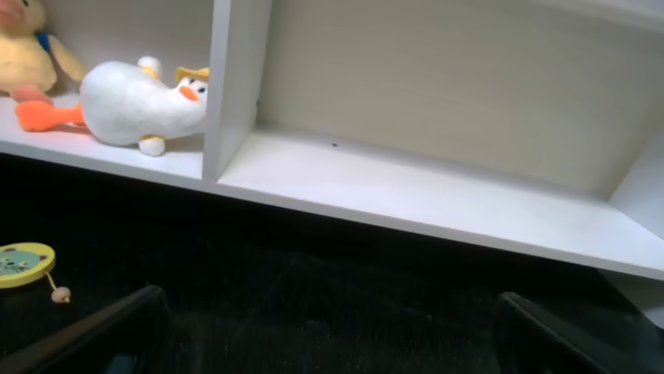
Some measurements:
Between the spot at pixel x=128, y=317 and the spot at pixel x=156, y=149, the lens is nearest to the spot at pixel x=128, y=317.
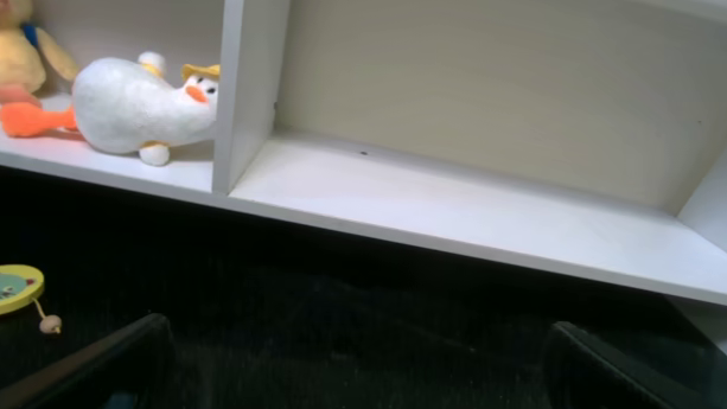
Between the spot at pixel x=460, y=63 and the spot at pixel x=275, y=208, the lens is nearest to the spot at pixel x=275, y=208.
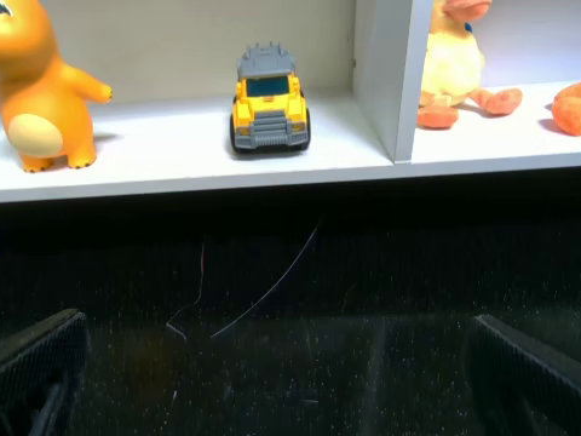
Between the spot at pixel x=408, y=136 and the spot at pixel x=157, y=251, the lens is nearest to the spot at pixel x=408, y=136.
